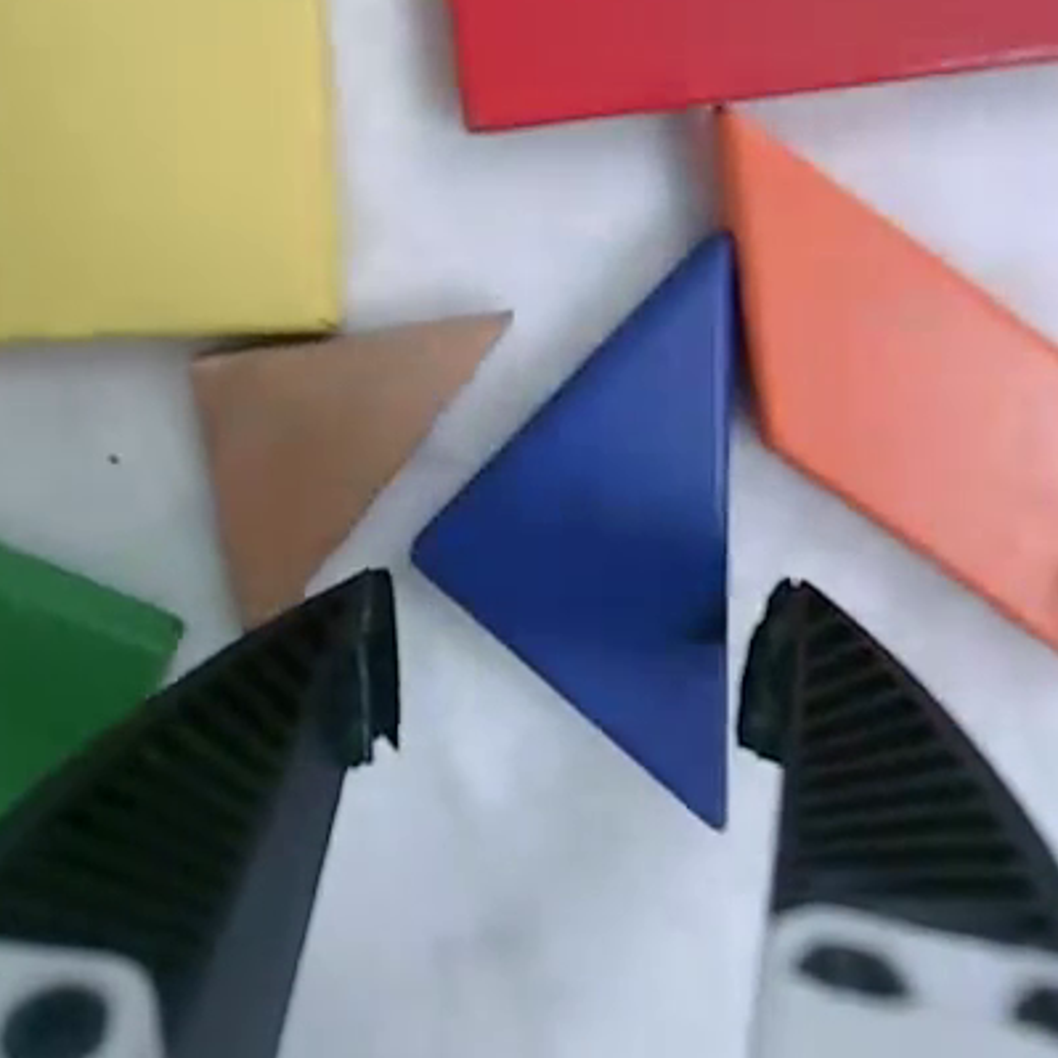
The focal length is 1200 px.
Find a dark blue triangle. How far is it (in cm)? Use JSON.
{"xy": [616, 534], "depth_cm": 13.1}
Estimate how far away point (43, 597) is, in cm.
13.6
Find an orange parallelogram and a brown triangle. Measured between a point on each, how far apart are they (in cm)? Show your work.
Orange parallelogram: pixel (924, 399), depth ≈ 12.4 cm
Brown triangle: pixel (327, 444), depth ≈ 13.3 cm
Difference across the image ≈ 6.2 cm
Depth difference = 13.3 - 12.4 = 0.9 cm
Distance = √(difference across the image² + depth difference²) = √(6.2² + 0.9²) = 6.3 cm
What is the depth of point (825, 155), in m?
0.12
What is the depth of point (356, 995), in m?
0.16
